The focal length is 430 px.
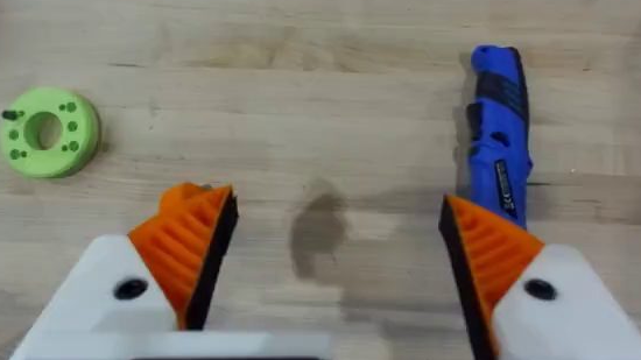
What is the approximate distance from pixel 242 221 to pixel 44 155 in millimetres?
198

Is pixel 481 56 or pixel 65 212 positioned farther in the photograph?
pixel 65 212

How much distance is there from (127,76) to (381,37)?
26.0 centimetres

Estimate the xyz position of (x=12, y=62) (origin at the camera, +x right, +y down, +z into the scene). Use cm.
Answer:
(-31.8, -12.2, 44.0)

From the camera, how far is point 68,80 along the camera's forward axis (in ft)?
1.427

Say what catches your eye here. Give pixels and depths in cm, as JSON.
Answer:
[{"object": "blue screwdriver", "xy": [497, 139], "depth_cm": 37.4}]

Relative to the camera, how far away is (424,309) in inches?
15.59

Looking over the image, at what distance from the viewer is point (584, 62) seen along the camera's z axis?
409 millimetres

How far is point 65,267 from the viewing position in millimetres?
417

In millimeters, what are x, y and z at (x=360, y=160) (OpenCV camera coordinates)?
(39, -19, 412)

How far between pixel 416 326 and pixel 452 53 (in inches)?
10.45

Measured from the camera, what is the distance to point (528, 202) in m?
0.400

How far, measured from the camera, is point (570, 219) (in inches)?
15.60

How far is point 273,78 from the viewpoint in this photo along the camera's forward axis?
1.391ft

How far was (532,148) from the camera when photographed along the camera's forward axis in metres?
0.404

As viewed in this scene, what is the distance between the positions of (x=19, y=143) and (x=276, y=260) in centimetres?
27.0

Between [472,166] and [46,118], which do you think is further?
[46,118]
